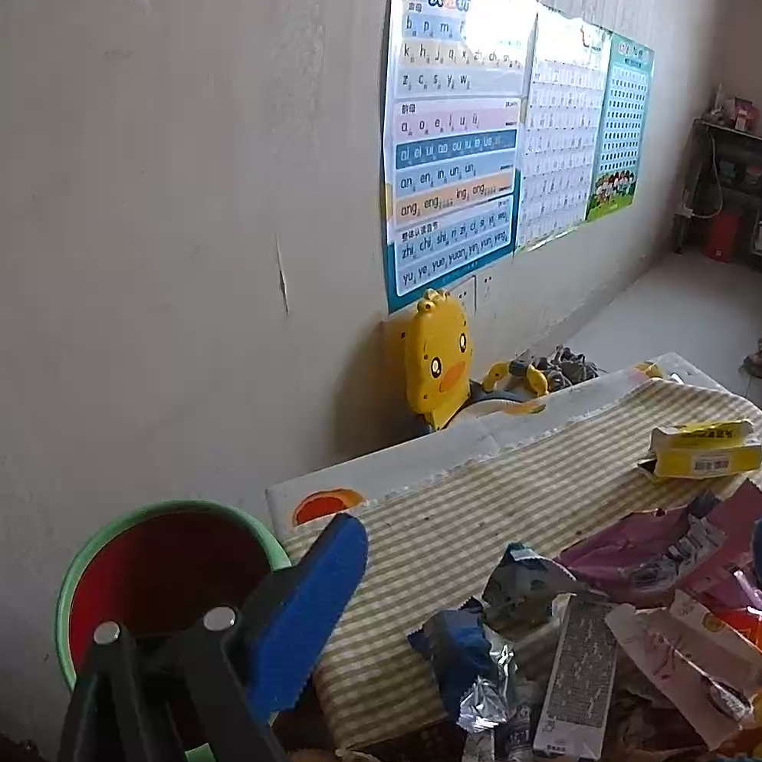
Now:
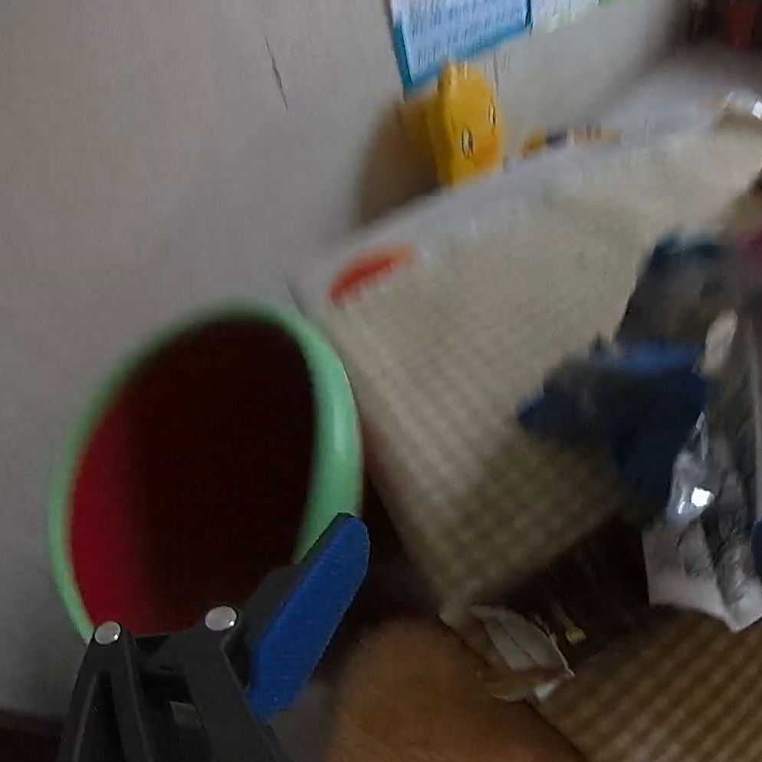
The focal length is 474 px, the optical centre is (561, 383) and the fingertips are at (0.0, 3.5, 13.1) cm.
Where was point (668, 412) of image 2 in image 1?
[463, 671]
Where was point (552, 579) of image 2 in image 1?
[404, 746]
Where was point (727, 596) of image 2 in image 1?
out of view
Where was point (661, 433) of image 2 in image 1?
[460, 681]
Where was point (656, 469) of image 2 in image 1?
[455, 700]
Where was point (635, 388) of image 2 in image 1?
[449, 651]
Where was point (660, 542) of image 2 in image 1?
[470, 738]
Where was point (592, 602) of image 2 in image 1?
out of view
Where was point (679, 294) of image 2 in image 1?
[519, 583]
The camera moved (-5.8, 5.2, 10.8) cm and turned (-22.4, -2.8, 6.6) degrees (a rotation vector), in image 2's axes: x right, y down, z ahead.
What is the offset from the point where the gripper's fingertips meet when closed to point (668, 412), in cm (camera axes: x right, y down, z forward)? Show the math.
Same point in image 1: (463, 671)
Lens distortion: too large to triangulate
Estimated depth ~ 13.8 cm
Right of the camera = (x - centre x) * depth / focal length = (668 - 561) * 13.8 / 474 = 3.1 cm
Down from the camera = (y - centre y) * depth / focal length = (412 - 383) * 13.8 / 474 = 0.8 cm
From the fingertips = (right, down, depth) - fingertips = (3.1, 0.8, 13.8) - (0.0, 3.5, 13.1) = (3.1, -2.7, 0.7) cm
Between the fingers? no
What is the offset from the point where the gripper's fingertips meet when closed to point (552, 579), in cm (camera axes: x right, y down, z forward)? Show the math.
Same point in image 1: (404, 746)
Lens distortion: too large to triangulate
Estimated depth ~ 17.6 cm
Right of the camera ~ -0.4 cm
Down from the camera ~ 7.8 cm
From the fingertips = (right, down, depth) - fingertips = (-0.4, 7.8, 17.6) - (0.0, 3.5, 13.1) = (-0.4, 4.3, 4.5) cm
Between the fingers? no
